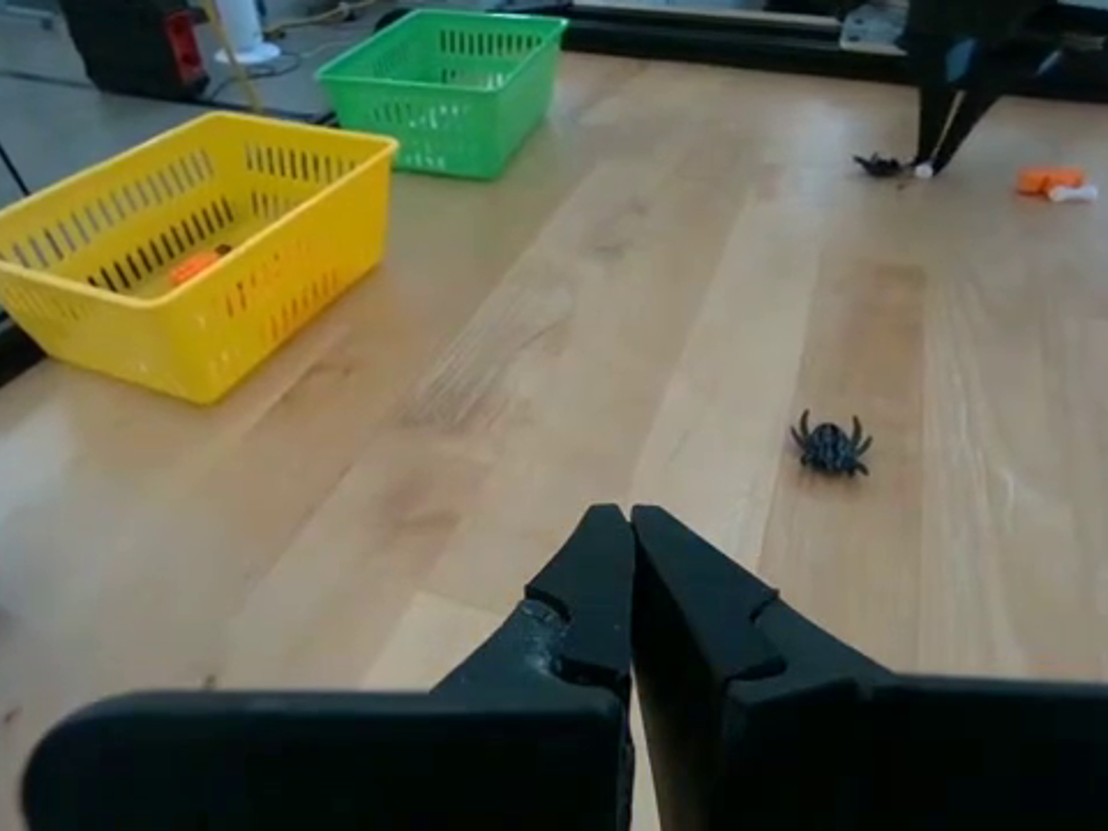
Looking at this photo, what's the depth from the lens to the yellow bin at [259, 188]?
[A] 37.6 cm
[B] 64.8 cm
[A] 37.6 cm

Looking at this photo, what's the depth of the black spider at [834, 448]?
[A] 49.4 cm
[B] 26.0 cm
[B] 26.0 cm

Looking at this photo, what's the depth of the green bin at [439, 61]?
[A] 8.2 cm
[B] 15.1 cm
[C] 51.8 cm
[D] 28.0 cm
[C] 51.8 cm

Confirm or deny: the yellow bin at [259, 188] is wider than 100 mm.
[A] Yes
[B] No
[A] Yes

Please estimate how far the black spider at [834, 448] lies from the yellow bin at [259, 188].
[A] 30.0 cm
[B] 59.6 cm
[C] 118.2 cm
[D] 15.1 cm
[A] 30.0 cm

